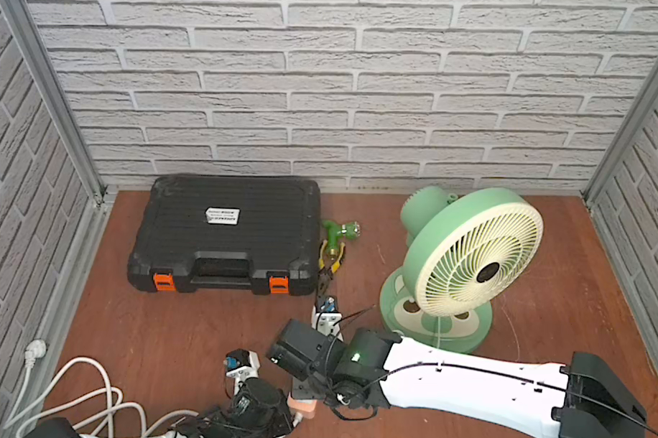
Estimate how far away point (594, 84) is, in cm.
104.7
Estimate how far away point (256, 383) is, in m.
0.72
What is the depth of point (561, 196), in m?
1.24
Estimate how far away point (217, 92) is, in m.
1.06
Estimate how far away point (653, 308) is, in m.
1.05
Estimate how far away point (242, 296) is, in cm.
104.4
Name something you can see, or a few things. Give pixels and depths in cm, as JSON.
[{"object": "green hose nozzle", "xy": [350, 231], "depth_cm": 111.7}, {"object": "yellow black pliers", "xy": [326, 271], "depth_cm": 107.1}, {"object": "white power strip cable", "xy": [34, 351], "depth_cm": 98.7}, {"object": "green desk fan", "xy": [462, 256], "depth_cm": 76.9}, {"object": "black tool case", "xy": [236, 233], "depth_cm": 105.9}]
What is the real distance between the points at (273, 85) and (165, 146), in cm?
29.8
